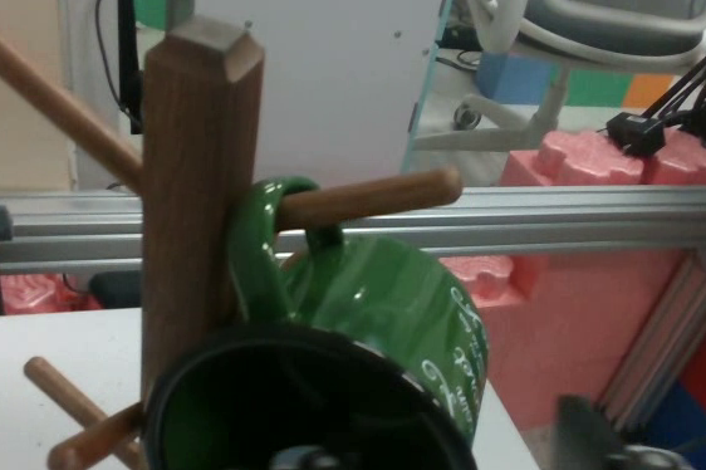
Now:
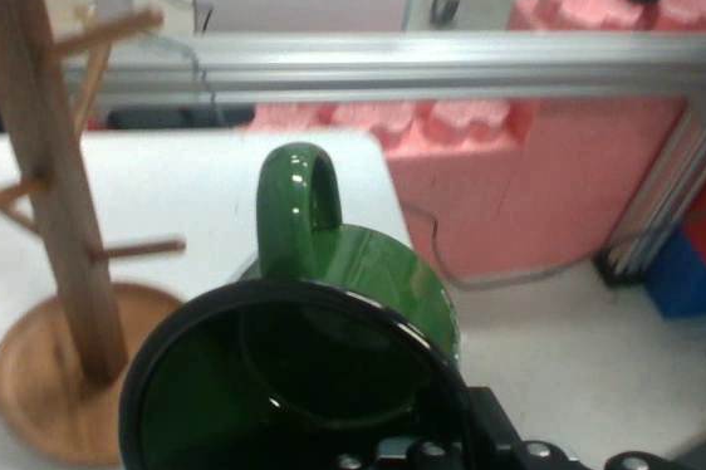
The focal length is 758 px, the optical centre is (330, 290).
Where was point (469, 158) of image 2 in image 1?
hidden
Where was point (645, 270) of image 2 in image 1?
[644, 428]
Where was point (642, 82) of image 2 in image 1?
[657, 237]
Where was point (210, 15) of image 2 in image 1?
hidden
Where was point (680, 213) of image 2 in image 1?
[680, 367]
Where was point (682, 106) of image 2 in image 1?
[680, 260]
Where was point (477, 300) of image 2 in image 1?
hidden
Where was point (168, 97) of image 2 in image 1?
hidden
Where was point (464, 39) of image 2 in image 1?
[484, 194]
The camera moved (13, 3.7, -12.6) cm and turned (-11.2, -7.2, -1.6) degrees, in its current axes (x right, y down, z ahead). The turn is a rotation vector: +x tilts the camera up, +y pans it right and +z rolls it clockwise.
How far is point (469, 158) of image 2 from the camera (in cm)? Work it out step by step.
Same point in image 1: hidden, so can't triangulate
Depth by eye ≈ 116.8 cm
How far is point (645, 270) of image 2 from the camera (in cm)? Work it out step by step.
Same point in image 1: (644, 428)
Lens distortion: small
Corrected for the turn = (644, 428) rotated by (11.2, 7.2, 1.6) degrees = (753, 292)
Disparity in x = 753 − 645 = 108 px
Pixels from centre = 753 − 330 = 423 px
Depth = (focal length × move right − pixels from centre × move ahead) / disparity = (758 × 13 − 423 × (-12.6)) / 108 = (9854 − (-5329.8)) / 108 = 15183.8 / 108 = 140.6 cm
